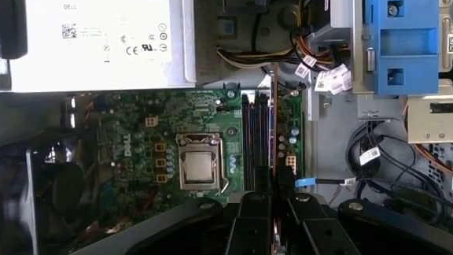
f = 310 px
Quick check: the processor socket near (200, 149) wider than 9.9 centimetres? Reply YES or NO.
NO

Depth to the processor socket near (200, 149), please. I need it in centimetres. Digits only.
35.6

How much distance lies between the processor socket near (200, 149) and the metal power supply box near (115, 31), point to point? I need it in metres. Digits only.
0.184

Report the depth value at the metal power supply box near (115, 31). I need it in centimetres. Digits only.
21.0

